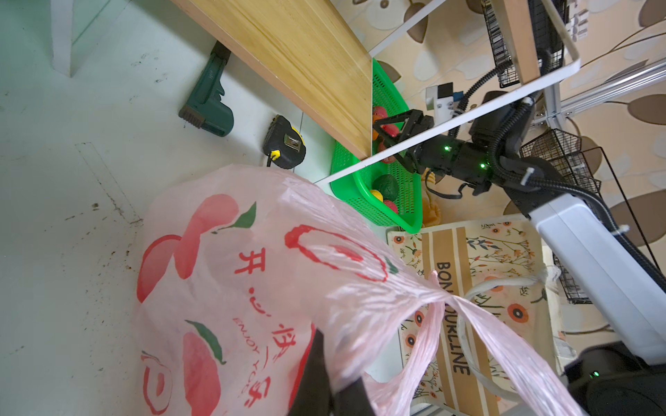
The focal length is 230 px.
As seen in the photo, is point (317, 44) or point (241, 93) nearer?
point (317, 44)

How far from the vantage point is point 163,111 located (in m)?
0.287

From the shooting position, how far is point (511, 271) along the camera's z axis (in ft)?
1.392

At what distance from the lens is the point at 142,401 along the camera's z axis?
0.214 m

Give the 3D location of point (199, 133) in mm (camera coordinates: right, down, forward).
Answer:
(-180, -94, 312)

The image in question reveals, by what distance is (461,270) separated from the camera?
18.72 inches

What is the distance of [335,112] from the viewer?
0.269 m

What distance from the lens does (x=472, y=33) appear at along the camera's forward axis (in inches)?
20.72

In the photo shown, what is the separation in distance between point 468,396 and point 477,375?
0.233ft

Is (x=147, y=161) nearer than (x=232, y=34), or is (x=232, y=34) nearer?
(x=232, y=34)

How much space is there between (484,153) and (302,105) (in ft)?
0.917

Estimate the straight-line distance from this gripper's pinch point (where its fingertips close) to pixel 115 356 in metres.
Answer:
0.239

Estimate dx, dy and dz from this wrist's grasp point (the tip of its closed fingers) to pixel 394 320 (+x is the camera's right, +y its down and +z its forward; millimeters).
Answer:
(26, -8, 0)

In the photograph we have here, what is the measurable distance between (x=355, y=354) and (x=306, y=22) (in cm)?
31.6

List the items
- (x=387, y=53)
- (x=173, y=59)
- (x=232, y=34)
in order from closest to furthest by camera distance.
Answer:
(x=232, y=34), (x=173, y=59), (x=387, y=53)

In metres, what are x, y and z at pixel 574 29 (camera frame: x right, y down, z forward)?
(0.521, -0.360, 0.498)

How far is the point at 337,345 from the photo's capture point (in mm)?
79

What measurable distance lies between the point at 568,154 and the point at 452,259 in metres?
0.470

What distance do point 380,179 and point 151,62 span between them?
46.4cm

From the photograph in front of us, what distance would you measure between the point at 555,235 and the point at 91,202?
520mm

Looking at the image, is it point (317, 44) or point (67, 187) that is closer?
point (67, 187)

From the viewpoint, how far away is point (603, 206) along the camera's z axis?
27.7cm

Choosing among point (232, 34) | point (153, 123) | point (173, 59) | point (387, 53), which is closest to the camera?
point (232, 34)

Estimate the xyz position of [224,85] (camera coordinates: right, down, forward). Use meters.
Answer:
(-0.167, -0.178, 0.358)

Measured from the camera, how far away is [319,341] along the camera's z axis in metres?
0.082

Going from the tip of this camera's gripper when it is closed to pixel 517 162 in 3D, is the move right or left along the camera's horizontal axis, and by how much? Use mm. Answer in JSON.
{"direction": "right", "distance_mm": 248}

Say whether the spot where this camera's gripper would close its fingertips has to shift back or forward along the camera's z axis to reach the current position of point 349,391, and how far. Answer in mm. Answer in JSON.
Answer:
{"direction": "back", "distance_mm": 32}
